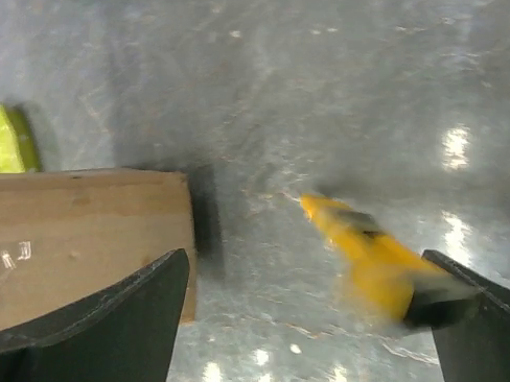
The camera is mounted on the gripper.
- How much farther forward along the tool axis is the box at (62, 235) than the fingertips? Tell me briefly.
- 5.2 cm along the approach axis.
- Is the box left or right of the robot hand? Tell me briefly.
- Left.
